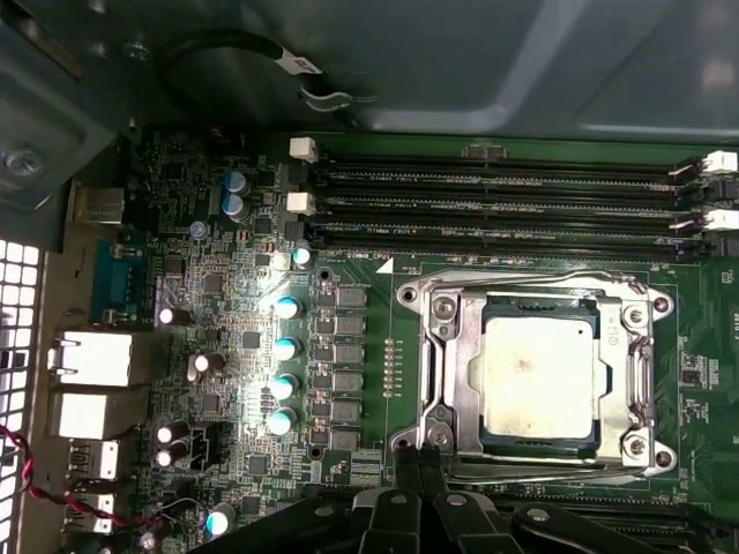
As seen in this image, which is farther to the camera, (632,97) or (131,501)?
(131,501)

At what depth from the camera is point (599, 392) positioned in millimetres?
161

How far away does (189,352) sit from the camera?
17.4 centimetres

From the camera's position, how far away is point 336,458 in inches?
6.64

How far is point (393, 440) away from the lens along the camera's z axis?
6.50 inches

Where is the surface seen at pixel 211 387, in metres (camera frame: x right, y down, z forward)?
(-0.059, 0.038, 0.172)

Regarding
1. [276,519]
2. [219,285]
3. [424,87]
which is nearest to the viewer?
[276,519]

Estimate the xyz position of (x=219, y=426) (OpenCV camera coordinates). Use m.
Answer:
(-0.055, 0.053, 0.171)

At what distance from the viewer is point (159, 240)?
0.584 feet

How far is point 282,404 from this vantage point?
6.71 inches

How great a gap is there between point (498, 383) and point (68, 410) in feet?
0.469

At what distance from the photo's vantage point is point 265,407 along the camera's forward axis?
0.171m

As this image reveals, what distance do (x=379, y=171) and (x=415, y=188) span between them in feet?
0.050

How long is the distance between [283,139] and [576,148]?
114 mm

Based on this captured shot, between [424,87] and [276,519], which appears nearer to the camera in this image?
[276,519]

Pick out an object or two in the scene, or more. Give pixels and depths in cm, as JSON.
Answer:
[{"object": "cpu cover", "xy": [531, 294], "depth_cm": 16.7}]

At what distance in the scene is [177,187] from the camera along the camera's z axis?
180 mm

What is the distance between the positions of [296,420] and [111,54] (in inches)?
5.13
